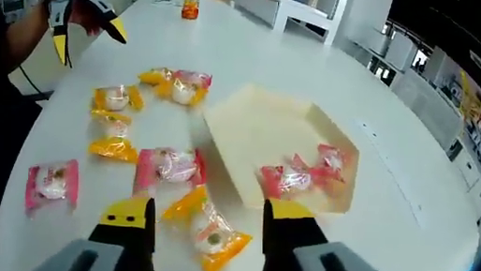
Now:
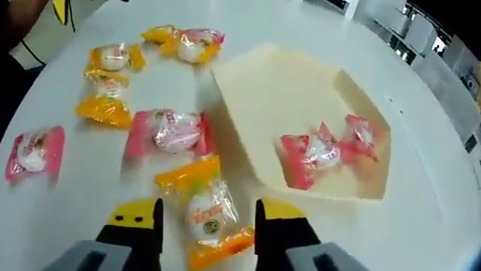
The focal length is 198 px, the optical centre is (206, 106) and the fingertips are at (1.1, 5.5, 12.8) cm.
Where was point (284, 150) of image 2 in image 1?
[263, 178]
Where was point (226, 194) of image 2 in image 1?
[217, 213]
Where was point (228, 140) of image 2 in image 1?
[218, 171]
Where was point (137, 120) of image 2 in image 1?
[142, 157]
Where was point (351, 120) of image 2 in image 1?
[322, 149]
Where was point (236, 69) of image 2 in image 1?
[222, 111]
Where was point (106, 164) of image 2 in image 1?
[118, 193]
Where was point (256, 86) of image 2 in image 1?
[240, 125]
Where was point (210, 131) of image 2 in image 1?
[204, 166]
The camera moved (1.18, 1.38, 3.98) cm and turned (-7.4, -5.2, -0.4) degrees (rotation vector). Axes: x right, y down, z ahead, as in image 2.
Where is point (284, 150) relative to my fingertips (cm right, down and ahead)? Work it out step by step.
In image 1: (263, 178)
Lens distortion: small
Without the rotation = (263, 178) rotated by (7.4, 5.2, 0.4) degrees = (280, 152)
Shift in x = 280 − 284 = -4 px, too small to triangulate
Depth ≈ 15.8 cm
Right of the camera ≈ 6.6 cm
Down from the camera ≈ 3.7 cm
From the fingertips = (right, down, depth) − fingertips = (6.6, 3.7, 15.8) − (1.1, 5.5, 12.8) = (5.5, -1.8, 3.0) cm
Would the fingertips close on that exact spot? no
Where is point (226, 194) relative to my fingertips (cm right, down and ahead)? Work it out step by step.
In image 1: (217, 213)
Lens distortion: too large to triangulate
Depth ≈ 11.6 cm
Right of the camera ≈ 1.2 cm
Down from the camera ≈ 5.6 cm
From the fingertips = (right, down, depth) − fingertips = (1.2, 5.6, 11.6) − (1.1, 5.5, 12.8) = (0.1, 0.1, -1.2) cm
Would the fingertips close on that exact spot? yes
